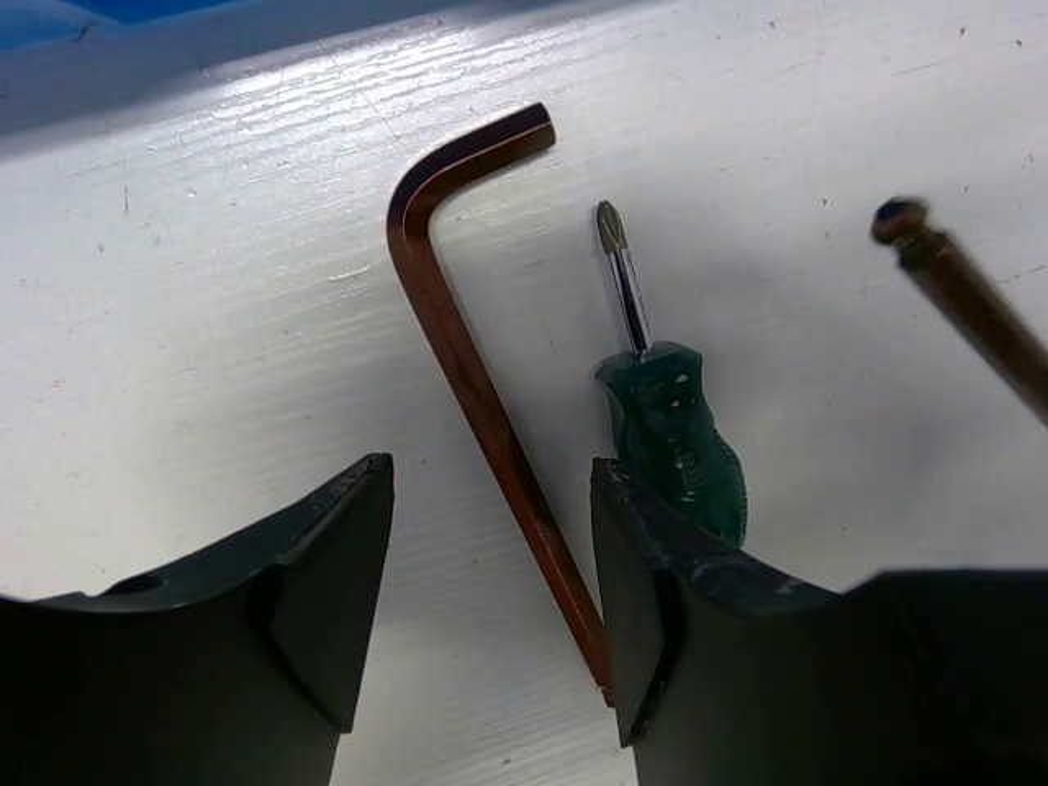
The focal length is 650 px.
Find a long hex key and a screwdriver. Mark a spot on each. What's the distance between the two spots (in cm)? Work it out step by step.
Long hex key: pixel (514, 138), depth ≈ 14.9 cm
Screwdriver: pixel (672, 446), depth ≈ 15.8 cm
Difference across the image ≈ 8.2 cm
Depth difference = 15.8 − 14.9 = 0.9 cm
Total distance = √(difference across the image² + depth difference²) = √(8.2² + 0.9²) = 8.2 cm
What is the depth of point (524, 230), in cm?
16.0
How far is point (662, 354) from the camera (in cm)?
15.9
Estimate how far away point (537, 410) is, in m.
0.177
